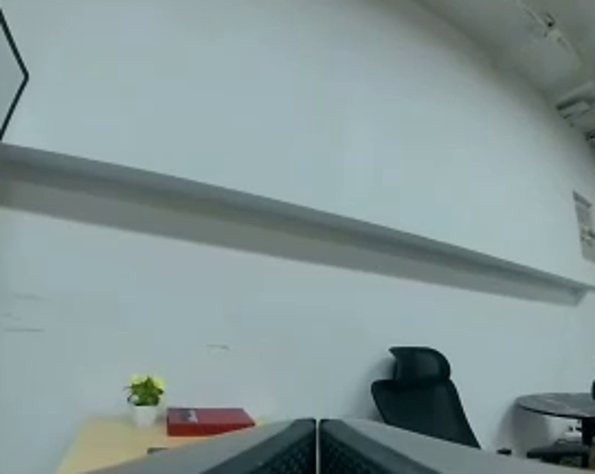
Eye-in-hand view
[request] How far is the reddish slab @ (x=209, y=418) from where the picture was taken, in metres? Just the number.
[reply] 0.88
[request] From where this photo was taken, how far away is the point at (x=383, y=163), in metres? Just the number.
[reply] 1.32
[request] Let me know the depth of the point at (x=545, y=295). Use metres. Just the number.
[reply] 1.85
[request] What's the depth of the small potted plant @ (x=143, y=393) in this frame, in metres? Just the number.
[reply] 0.83
